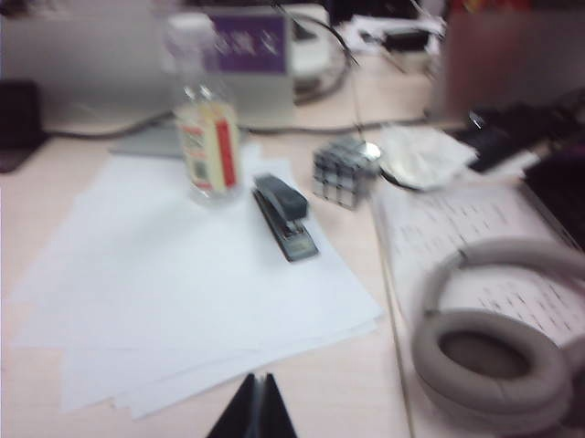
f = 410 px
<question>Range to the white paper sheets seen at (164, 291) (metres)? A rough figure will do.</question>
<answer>Approximately 0.39 m.</answer>
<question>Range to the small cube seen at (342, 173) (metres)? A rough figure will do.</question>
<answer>Approximately 0.46 m.</answer>
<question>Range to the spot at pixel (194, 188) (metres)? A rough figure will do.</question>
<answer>Approximately 0.48 m.</answer>
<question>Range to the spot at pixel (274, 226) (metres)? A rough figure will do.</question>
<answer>Approximately 0.44 m.</answer>
